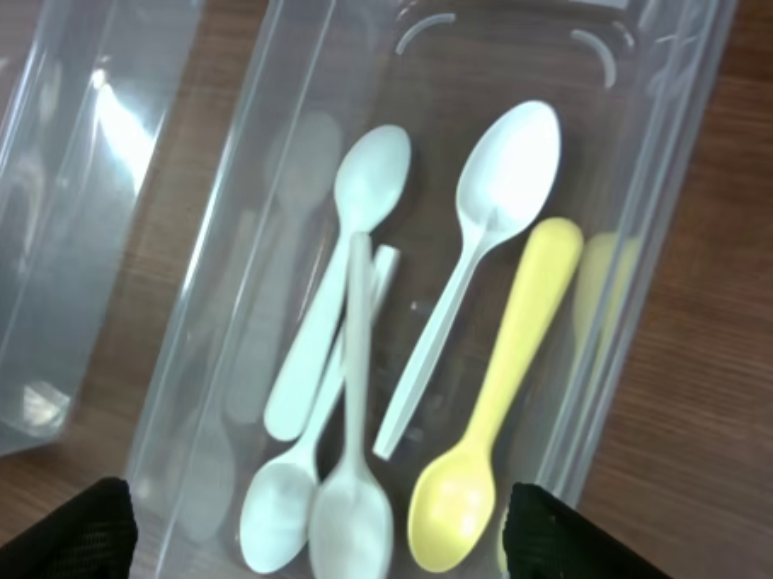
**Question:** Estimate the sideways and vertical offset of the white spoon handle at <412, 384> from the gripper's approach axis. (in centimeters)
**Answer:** right 4.3, down 6.8

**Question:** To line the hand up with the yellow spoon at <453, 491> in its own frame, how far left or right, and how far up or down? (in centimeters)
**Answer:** right 5.7, down 10.0

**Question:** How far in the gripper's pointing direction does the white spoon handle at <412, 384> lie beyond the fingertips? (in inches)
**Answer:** 5.8

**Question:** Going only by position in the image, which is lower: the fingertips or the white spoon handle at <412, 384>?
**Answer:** the fingertips

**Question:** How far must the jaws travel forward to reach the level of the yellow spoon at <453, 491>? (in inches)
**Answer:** 4.4

